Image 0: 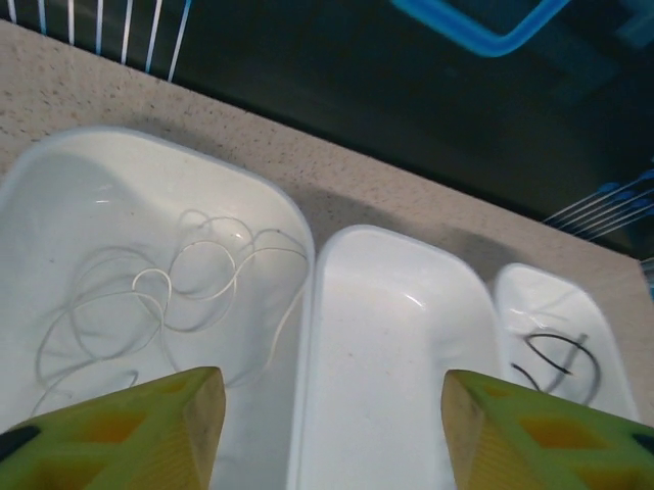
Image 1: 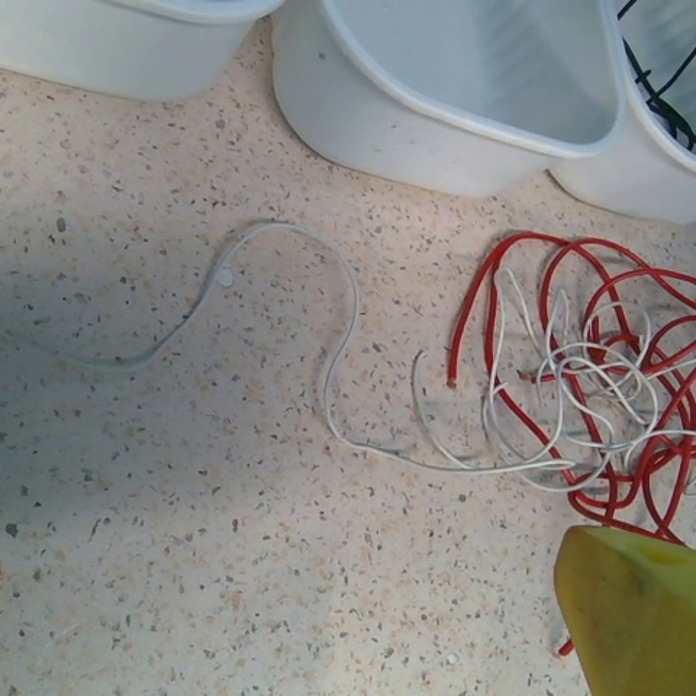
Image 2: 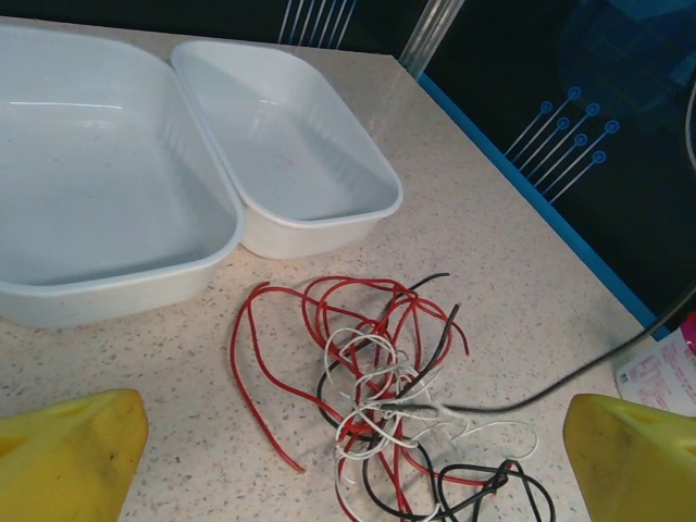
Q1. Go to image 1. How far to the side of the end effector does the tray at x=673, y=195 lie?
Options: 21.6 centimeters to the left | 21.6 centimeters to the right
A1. 21.6 centimeters to the right

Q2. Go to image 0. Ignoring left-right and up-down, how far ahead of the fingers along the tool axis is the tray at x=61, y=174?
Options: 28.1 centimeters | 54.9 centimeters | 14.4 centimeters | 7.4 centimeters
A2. 14.4 centimeters

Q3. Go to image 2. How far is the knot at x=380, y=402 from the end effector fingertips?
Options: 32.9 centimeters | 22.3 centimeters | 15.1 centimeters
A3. 22.3 centimeters

